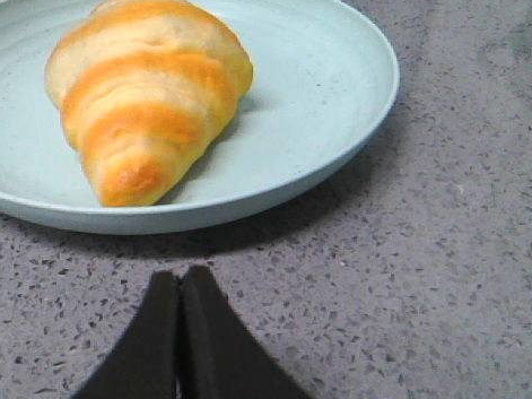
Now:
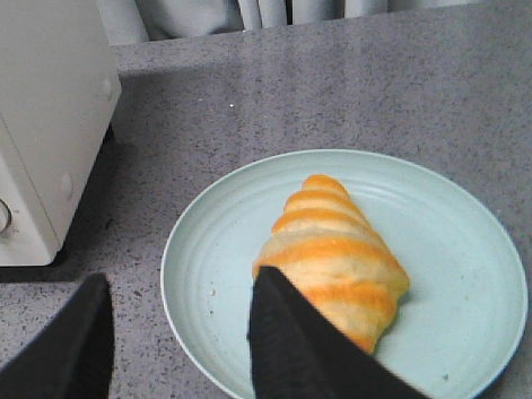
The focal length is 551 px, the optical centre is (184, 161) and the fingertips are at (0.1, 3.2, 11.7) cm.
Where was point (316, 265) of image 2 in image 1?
[126, 30]
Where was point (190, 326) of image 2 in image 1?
out of view
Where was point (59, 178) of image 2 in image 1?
out of view
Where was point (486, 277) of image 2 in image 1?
[347, 77]
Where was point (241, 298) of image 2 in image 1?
[32, 123]
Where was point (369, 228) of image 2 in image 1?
[203, 10]
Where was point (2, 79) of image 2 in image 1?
out of view
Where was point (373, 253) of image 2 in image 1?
[203, 16]
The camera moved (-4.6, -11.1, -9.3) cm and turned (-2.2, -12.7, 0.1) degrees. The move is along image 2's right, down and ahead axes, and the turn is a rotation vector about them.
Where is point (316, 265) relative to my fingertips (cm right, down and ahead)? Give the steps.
Same point in image 1: (126, 30)
Lens distortion: small
Corrected for the turn = (126, 30) rotated by (2.2, 12.7, -0.1) degrees = (248, 7)
Parallax in y = 7 - 265 = -258 px
Pixels from centre = 7 - 161 = -154 px
Depth = (focal length × move down - pixels from centre × move ahead) / parallax = (551 × (-11.1) - (-154) × (-9.3)) / (-258) = (-6116.1 - 1432.2) / (-258) = -7548.3 / (-258) = 29.3 cm
Right of the camera = (x - centre x) × depth / focal length = (316 - 184) × 29.3 / 551 = 7.0 cm
Down from the camera = (y - centre y) × depth / focal length = (265 - 161) × 29.3 / 551 = 5.5 cm
Offset = (right, down, depth) - fingertips = (7.0, 5.5, 29.3) - (0.1, 3.2, 11.7) = (6.9, 2.3, 17.6) cm
Between the fingers? no
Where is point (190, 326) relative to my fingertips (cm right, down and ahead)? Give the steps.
Same point in image 1: out of view, so can't triangulate
Depth ≈ 32.5 cm
Right of the camera = (x - centre x) × depth / focal length = (190 - 184) × 32.5 / 551 = 0.4 cm
Down from the camera = (y - centre y) × depth / focal length = (326 - 161) × 32.5 / 551 = 9.7 cm
Offset = (right, down, depth) - fingertips = (0.4, 9.7, 32.5) - (0.1, 3.2, 11.7) = (0.3, 6.5, 20.8) cm
Between the fingers? no
